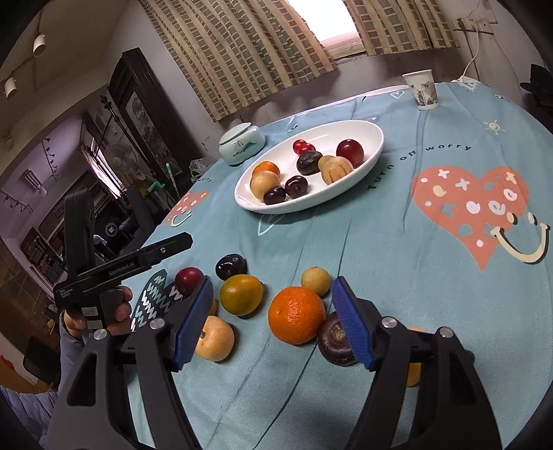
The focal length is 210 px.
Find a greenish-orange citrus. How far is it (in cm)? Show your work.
Location: (241, 295)
Endpoints: (222, 284), (260, 303)
Apparent size = √((260 - 222)² + (303 - 284)²) = 42 px
Real size ≈ 3.9 cm
Depth = focal length · real size / apparent size = 210 · 3.9 / 42 = 19.5 cm
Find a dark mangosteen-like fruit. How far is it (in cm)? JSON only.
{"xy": [335, 342], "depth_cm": 12.0}
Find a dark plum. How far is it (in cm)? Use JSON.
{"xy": [231, 267], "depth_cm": 22.9}
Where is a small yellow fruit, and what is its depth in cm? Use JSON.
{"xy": [315, 281], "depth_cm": 16.2}
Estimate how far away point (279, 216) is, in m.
0.28
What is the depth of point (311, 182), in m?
0.30
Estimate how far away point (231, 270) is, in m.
0.23
